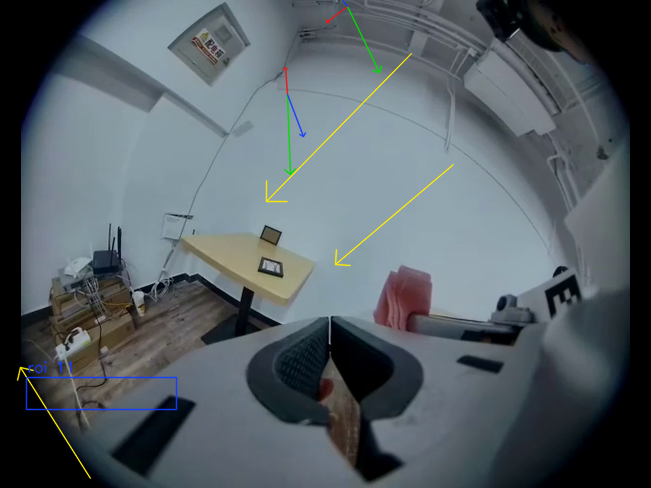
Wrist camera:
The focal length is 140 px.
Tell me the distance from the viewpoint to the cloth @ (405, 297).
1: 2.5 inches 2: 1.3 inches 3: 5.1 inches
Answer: 3
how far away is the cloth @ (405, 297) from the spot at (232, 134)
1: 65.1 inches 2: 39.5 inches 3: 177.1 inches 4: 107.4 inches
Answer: 1
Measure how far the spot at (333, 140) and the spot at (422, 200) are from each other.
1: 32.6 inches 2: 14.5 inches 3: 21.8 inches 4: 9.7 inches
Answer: 1
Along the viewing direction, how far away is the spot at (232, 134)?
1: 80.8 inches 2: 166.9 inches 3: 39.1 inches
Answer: 3
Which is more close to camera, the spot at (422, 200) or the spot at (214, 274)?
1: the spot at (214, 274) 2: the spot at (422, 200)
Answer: 2
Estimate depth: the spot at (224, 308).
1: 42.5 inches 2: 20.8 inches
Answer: 1
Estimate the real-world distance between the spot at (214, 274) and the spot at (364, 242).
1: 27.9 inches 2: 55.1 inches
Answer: 2
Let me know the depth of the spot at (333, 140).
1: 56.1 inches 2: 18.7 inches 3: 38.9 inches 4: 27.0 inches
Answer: 3
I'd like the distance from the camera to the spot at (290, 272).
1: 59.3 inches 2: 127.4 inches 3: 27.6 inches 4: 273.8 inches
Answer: 3
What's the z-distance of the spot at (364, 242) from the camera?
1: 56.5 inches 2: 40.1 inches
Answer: 2
